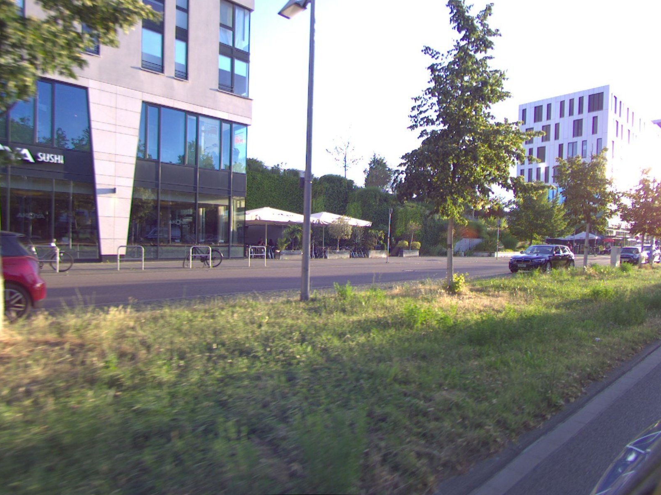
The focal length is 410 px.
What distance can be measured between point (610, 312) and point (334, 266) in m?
13.0

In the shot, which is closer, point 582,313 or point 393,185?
point 582,313

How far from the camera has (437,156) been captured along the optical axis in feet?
31.0

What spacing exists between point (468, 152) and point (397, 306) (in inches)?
150

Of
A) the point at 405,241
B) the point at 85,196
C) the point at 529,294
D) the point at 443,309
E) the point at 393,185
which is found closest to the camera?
the point at 443,309

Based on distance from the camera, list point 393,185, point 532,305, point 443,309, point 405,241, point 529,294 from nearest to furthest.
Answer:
point 443,309, point 532,305, point 393,185, point 529,294, point 405,241

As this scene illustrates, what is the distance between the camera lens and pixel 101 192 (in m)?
16.6

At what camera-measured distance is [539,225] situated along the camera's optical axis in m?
44.7

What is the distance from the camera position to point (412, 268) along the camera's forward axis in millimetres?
20600

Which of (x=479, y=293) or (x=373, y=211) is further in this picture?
(x=373, y=211)

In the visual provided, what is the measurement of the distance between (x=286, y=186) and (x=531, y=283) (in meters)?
27.9

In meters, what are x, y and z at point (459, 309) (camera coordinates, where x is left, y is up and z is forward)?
(-2.44, -1.14, 7.94)

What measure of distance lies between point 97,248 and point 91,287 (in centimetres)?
750

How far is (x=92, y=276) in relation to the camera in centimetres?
1245

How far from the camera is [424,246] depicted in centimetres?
3675

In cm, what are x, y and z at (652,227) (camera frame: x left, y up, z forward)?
(-1809, 110, 2406)

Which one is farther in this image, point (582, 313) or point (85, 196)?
point (85, 196)

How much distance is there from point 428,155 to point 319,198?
28.3 m

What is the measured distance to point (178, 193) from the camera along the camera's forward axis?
19504 mm

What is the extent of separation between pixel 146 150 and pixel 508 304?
52.3 feet

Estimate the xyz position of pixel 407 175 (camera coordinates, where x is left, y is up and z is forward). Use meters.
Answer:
(-1.76, 1.59, 9.49)

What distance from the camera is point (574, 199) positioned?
16.7 meters

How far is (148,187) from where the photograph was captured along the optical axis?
59.2ft
